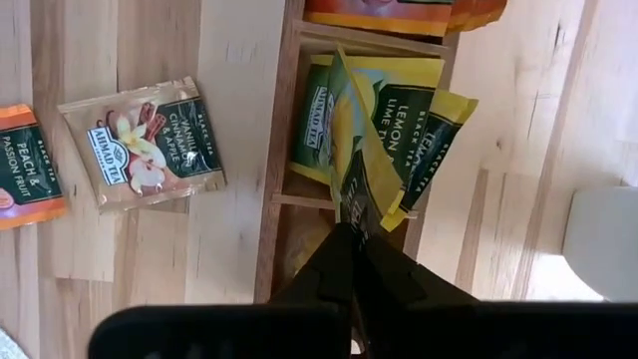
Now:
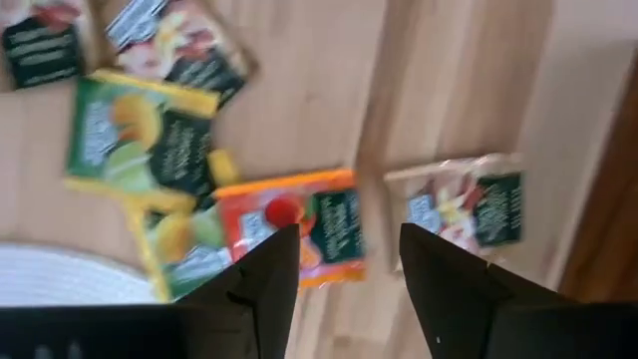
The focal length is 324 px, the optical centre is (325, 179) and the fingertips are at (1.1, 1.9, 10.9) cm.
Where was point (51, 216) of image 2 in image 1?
out of view
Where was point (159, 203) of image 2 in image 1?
out of view
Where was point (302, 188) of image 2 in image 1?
out of view
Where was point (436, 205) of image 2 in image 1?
[119, 136]
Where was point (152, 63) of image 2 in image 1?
out of view
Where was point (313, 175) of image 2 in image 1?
out of view
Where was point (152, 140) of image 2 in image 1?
out of view
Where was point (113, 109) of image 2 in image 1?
out of view
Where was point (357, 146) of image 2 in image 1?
[31, 82]
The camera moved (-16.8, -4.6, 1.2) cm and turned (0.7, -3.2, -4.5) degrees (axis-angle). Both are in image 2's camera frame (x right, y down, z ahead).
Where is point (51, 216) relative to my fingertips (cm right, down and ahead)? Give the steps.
Same point in image 1: out of view, so can't triangulate
Depth ~ 18.0 cm
Right of the camera ~ -15.5 cm
Down from the camera ~ 2.1 cm
Offset = (right, down, depth) - fingertips = (-15.5, 2.1, 18.0) - (1.1, 1.9, 10.9) = (-16.6, 0.2, 7.1) cm
Would the fingertips close on that exact spot? no
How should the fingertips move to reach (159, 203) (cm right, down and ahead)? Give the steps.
Same point in image 1: out of view, so can't triangulate
Depth ~ 17.2 cm
Right of the camera = (x - centre x) * depth / focal length = (159 - 325) * 17.2 / 324 = -8.8 cm
Down from the camera = (y - centre y) * depth / focal length = (203 - 179) * 17.2 / 324 = 1.3 cm
Offset = (right, down, depth) - fingertips = (-8.8, 1.3, 17.2) - (1.1, 1.9, 10.9) = (-9.9, -0.6, 6.3) cm
Would the fingertips close on that exact spot? no
